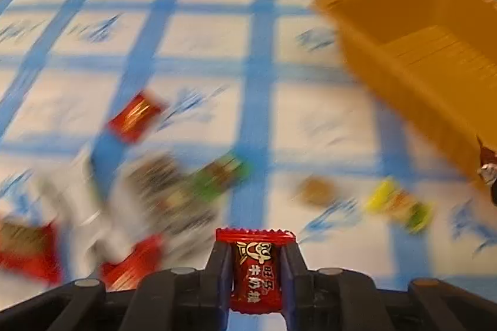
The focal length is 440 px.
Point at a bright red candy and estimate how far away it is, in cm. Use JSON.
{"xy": [257, 279], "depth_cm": 13.2}
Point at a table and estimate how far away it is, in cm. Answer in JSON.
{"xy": [209, 20], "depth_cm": 47.2}
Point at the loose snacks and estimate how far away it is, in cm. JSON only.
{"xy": [162, 186], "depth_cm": 29.6}
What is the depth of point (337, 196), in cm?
32.2
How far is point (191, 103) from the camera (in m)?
0.382
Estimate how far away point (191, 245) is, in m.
0.276
